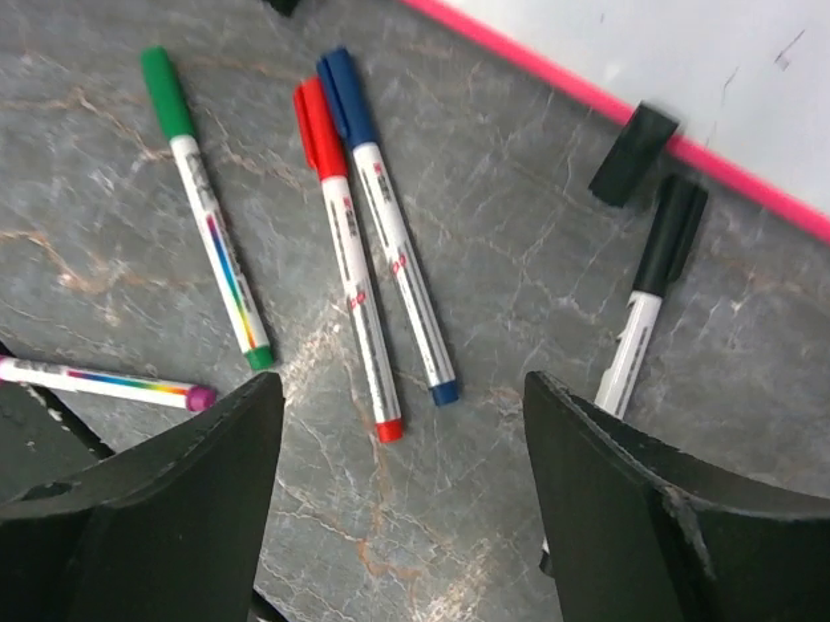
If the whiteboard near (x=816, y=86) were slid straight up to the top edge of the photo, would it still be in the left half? no
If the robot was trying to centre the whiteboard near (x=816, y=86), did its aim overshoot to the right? no
